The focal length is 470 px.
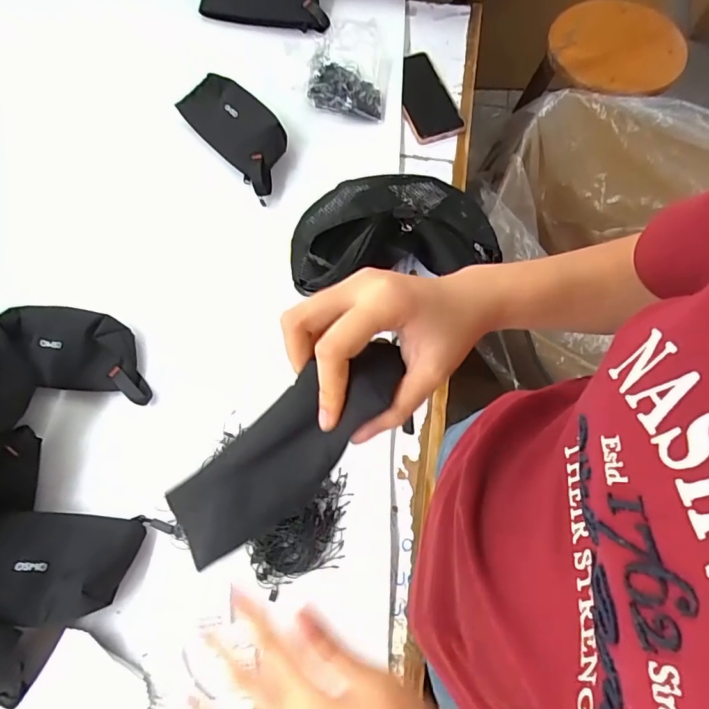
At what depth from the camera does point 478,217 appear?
0.599 meters

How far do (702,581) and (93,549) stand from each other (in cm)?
51.3

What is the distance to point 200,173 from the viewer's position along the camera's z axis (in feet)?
2.237

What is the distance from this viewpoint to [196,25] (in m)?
0.755

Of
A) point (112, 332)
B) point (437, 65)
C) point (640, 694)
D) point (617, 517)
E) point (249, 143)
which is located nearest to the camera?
point (640, 694)

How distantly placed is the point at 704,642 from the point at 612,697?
0.172 ft

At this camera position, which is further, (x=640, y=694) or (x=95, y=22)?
(x=95, y=22)

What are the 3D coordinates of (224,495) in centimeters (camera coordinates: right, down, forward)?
(-7.5, 8.1, 27.3)

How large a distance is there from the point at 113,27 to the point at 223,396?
0.659 meters

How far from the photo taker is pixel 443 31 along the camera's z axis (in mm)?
748

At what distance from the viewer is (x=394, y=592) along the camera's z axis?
48.5cm

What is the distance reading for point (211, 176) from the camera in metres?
0.669

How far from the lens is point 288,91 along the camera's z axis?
659 mm

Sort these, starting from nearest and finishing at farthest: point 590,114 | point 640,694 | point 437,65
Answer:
point 640,694 → point 437,65 → point 590,114

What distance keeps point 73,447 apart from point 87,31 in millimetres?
681

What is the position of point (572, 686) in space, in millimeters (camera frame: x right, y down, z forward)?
(101, 153, 220)

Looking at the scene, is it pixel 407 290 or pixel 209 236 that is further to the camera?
pixel 209 236

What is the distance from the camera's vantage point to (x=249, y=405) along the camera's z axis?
0.551 meters

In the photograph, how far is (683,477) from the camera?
0.179 m

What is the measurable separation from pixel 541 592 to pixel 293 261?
451mm

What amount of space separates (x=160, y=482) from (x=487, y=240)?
1.537ft

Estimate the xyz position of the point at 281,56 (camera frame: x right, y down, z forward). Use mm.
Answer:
(-113, -458, 731)

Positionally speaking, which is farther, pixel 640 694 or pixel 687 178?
pixel 687 178
